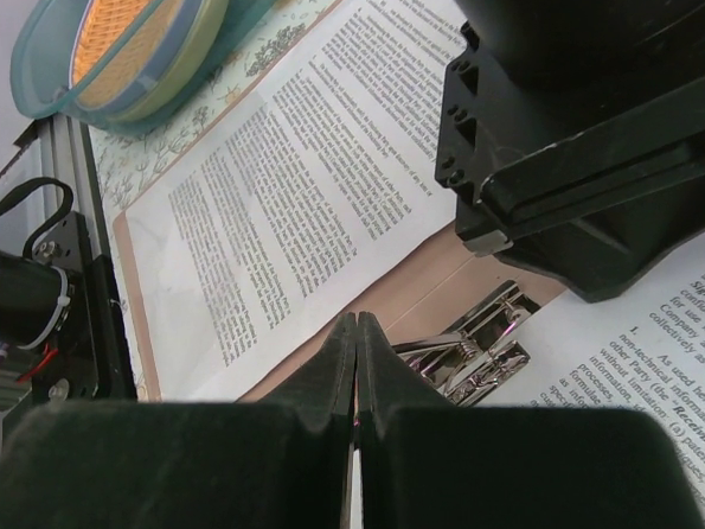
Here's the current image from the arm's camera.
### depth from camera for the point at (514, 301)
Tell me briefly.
Roughly 18.8 cm from the viewpoint.

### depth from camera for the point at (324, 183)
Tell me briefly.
Roughly 27.2 cm from the viewpoint.

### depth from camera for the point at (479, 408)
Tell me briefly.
Roughly 3.4 cm from the viewpoint.

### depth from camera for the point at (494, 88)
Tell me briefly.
Roughly 10.4 cm from the viewpoint.

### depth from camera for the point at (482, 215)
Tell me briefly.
Roughly 9.3 cm from the viewpoint.

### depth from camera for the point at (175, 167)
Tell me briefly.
Roughly 36.4 cm from the viewpoint.

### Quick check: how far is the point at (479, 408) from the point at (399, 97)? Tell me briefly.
approx 25.7 cm

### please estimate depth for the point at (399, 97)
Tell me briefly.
The depth is 26.7 cm.

